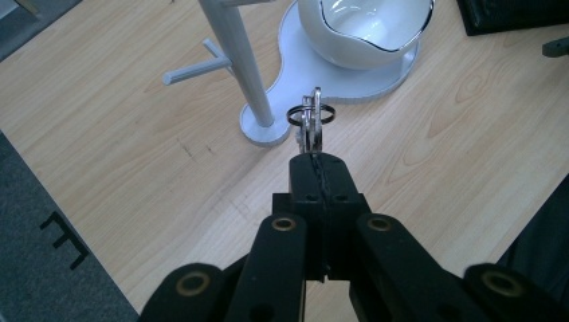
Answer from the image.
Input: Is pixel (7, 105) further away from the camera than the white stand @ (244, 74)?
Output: Yes.
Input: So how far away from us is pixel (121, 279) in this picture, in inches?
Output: Maybe 12.0 in.
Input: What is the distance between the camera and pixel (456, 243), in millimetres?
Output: About 292 mm from the camera.
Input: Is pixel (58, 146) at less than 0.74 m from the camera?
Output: Yes.
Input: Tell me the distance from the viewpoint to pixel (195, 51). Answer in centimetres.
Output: 37.2 cm.
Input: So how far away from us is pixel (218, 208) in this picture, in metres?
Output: Looks like 0.318 m.
